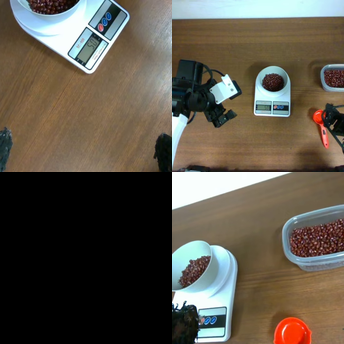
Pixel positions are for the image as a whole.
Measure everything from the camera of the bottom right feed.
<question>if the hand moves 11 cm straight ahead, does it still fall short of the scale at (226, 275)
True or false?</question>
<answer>True</answer>
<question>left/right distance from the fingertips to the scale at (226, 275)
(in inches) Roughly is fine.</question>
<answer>From here, 4 in left.</answer>
